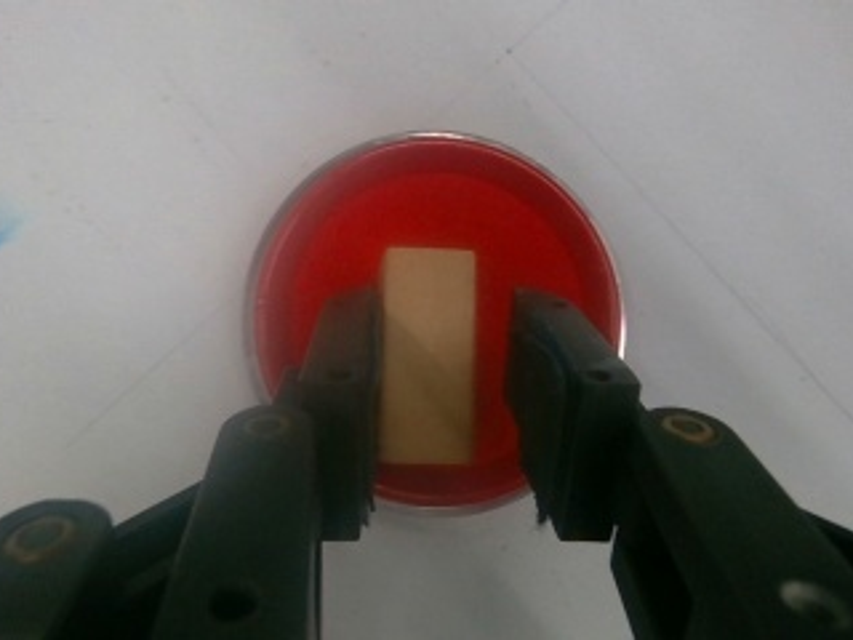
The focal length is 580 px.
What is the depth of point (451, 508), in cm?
12.0
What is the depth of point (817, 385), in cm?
14.2
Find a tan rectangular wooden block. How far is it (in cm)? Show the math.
Position in the image: (430, 353)
Edge pixels: (429, 249), (429, 462)
Size in pixels = 462 - 249 = 213 px
Actual size: about 3.5 cm
Distance from the camera = focal length * actual size / size in pixels = 580 * 3.5 / 213 = 9.5 cm
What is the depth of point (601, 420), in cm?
7.4
